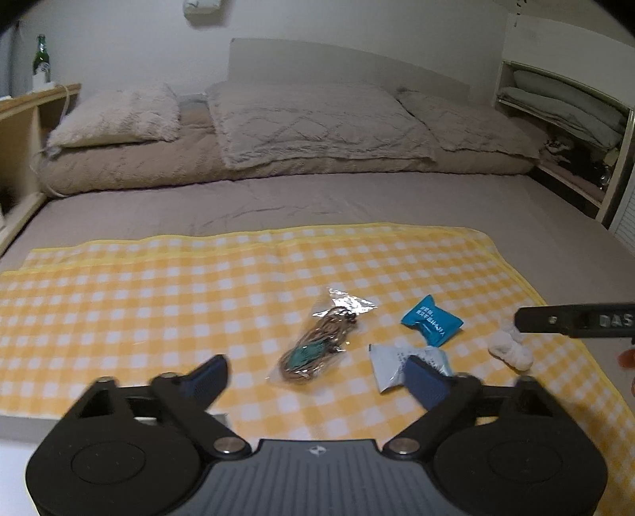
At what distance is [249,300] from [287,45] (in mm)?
993

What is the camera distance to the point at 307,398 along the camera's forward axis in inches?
11.45

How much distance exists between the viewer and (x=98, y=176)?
543 millimetres

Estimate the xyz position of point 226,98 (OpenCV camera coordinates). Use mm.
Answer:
(-273, -572, 716)

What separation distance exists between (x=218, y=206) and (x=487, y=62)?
157.4cm

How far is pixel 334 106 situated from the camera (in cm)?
79.6

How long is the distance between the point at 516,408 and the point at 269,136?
78.0cm

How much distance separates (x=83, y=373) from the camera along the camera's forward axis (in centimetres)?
24.8

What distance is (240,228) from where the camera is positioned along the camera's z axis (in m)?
0.52

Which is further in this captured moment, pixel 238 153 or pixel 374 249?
pixel 238 153

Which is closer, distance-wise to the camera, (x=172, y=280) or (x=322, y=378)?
(x=322, y=378)

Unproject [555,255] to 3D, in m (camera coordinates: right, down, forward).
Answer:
(0.640, -0.093, 0.604)

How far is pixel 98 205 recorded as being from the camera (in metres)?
0.52

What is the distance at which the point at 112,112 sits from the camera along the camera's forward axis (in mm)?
513

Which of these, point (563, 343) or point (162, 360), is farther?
point (563, 343)

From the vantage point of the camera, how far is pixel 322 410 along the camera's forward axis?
0.923 ft

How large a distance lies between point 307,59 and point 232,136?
540 mm
